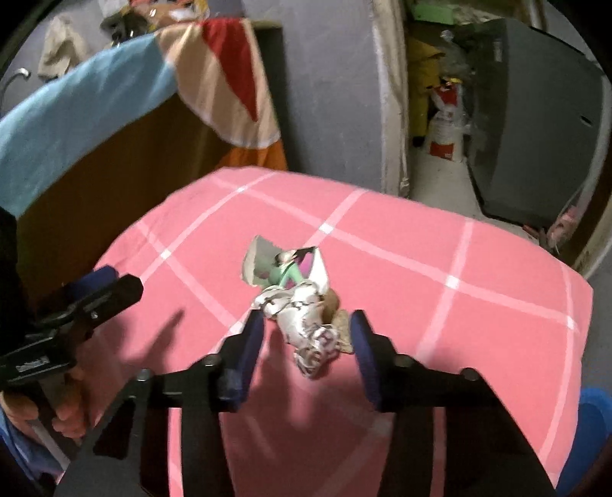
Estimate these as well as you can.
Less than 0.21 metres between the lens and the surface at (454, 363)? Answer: yep
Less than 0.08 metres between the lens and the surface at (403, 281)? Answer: nope
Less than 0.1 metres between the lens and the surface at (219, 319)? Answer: nope
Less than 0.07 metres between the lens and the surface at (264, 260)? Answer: nope
